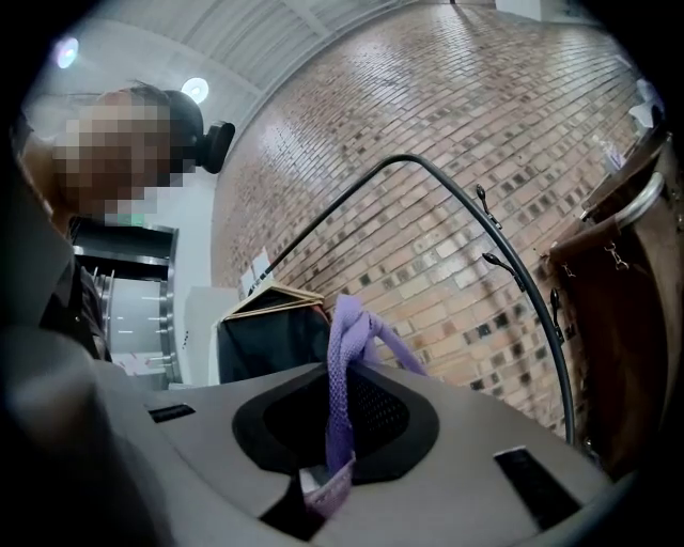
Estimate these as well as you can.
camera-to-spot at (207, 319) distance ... 1.027 meters.
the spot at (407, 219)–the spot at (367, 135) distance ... 0.604 meters.
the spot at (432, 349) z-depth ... 0.516 meters.
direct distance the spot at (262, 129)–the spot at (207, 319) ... 2.539 meters.
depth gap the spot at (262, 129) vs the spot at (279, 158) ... 0.484 meters.
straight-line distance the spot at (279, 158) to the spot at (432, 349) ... 1.775 meters.
